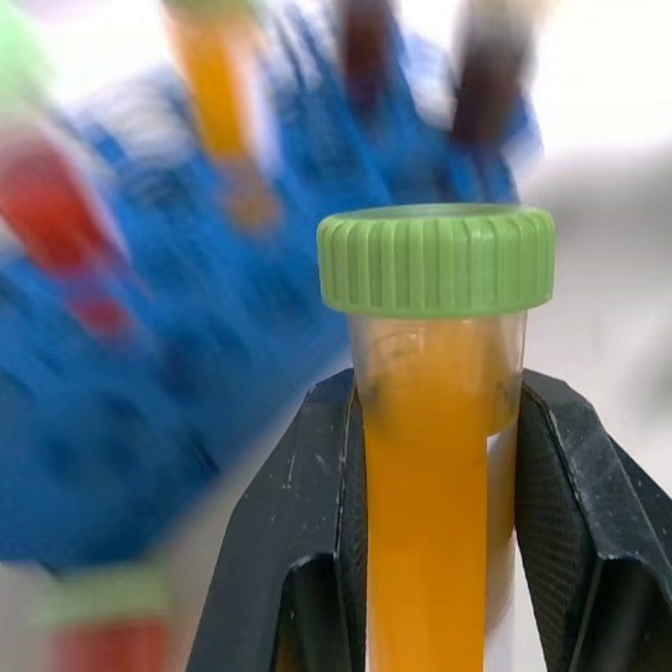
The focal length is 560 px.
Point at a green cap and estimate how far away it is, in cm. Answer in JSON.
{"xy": [461, 259], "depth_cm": 6.7}
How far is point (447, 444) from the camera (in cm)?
7.7
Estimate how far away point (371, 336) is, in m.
0.077
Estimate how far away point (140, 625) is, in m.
0.169
